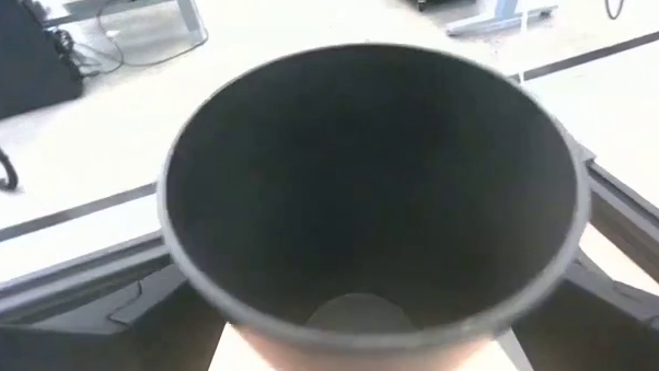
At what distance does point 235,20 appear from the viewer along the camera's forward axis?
2.317 metres

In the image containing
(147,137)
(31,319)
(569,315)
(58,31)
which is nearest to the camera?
(569,315)

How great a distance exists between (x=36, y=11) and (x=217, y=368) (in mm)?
2215

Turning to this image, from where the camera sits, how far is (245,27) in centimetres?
223.3

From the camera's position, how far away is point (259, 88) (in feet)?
0.308

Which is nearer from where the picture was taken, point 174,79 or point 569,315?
point 569,315

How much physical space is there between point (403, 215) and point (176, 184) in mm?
79

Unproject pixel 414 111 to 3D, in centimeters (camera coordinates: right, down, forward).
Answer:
(2.5, -2.2, 10.3)

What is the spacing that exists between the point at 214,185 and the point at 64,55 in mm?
2276

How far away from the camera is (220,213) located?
9.3cm

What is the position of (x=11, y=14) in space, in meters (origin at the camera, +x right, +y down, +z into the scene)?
(-1.383, -0.743, 1.554)

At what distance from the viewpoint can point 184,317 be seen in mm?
73

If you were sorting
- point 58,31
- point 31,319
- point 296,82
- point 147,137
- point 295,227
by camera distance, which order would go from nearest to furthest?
point 296,82 < point 295,227 < point 31,319 < point 147,137 < point 58,31

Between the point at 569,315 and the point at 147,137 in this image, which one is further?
the point at 147,137

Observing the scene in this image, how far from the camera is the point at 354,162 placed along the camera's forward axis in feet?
0.391

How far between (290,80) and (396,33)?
215.7 centimetres

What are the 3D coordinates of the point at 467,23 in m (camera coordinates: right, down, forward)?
(0.764, -0.892, 1.940)

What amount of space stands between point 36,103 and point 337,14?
174.2 cm

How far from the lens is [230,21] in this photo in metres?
2.310

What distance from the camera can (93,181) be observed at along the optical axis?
143.2 cm

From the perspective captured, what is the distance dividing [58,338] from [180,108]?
72.49 inches

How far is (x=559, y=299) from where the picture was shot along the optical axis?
77 mm

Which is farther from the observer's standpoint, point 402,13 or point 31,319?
point 402,13
